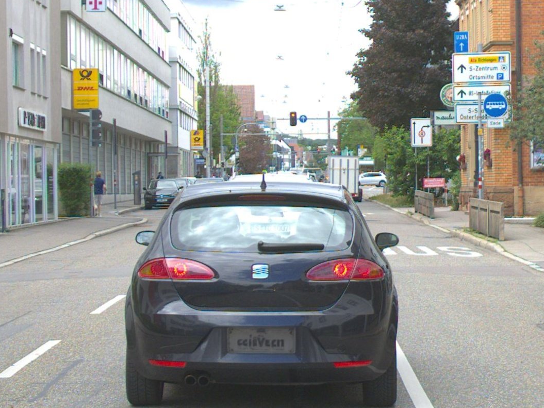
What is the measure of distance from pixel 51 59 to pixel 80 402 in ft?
136

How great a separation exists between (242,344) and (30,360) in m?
4.87

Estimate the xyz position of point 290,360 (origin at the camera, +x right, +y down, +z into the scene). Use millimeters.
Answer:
(110, 916, 10443)

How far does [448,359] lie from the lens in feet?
47.8

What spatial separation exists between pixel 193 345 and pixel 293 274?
74cm

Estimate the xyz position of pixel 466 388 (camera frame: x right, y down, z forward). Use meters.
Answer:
(1.39, 1.31, 12.60)

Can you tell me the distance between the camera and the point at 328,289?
1044 centimetres

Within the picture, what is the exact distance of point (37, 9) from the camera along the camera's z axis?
50006mm

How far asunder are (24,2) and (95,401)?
121 ft

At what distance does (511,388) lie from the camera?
12609mm

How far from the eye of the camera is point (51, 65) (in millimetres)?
52501

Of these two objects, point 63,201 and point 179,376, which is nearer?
point 179,376

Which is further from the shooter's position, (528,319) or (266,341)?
(528,319)

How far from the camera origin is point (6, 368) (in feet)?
46.5

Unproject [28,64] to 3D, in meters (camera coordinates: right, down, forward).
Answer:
(-6.57, -3.75, 47.96)

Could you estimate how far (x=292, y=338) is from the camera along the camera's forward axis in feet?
34.0

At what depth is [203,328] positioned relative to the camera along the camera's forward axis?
10.4m

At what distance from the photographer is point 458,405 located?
1155 centimetres

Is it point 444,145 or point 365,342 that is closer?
point 365,342

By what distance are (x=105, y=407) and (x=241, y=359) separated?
1.39 metres

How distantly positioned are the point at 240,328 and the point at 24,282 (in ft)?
55.2

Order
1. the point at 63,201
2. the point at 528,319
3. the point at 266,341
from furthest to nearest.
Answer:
the point at 63,201
the point at 528,319
the point at 266,341

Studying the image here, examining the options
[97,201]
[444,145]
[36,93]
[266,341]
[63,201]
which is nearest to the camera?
[266,341]
